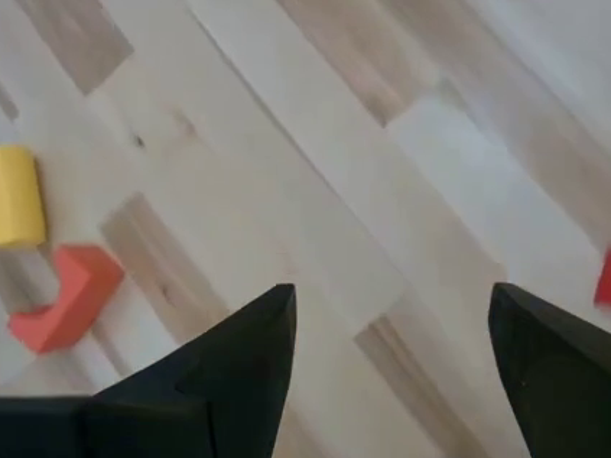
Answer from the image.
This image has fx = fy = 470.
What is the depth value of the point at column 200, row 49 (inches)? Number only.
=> 11.5
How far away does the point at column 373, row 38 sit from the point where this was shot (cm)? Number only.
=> 26.1
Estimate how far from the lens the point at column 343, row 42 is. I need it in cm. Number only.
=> 26.6
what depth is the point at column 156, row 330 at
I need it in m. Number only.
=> 0.293
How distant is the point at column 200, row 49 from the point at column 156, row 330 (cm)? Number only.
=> 17.2
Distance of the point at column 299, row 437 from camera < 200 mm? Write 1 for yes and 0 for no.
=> 0
